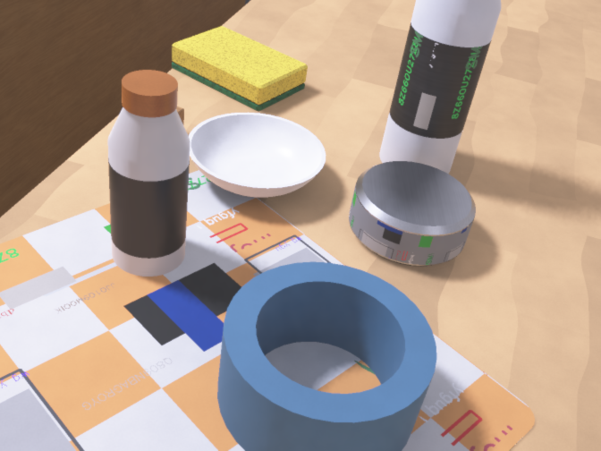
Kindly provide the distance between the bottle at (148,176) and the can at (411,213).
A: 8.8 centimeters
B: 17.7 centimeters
B

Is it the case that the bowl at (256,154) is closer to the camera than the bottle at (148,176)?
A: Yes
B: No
B

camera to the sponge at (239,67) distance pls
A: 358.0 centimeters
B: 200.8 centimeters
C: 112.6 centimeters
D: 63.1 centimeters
D

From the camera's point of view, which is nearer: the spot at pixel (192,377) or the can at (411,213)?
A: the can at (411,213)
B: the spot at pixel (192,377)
B

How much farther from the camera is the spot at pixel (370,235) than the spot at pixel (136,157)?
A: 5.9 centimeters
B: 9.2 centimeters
B

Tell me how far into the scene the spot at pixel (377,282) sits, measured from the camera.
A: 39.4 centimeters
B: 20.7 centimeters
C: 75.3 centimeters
A

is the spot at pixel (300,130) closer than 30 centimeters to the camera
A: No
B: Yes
A

